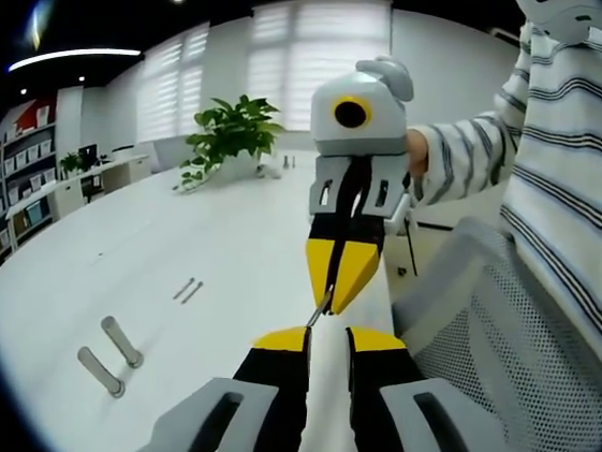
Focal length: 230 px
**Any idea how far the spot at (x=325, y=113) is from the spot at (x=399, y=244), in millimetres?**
I get 2106 mm.

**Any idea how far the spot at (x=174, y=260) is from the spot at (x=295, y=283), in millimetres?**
I get 233 mm.

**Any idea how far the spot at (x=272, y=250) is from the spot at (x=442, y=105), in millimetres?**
I get 2458 mm.

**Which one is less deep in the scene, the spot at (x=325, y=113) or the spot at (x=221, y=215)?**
The spot at (x=325, y=113), by the look of it.

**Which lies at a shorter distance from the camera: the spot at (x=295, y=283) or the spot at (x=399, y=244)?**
The spot at (x=295, y=283) is nearer the lens.

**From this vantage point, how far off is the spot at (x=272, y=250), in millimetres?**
Maybe 421 mm.

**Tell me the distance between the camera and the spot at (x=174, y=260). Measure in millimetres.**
Estimated at 374 mm.

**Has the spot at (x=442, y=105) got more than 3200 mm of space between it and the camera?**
nope

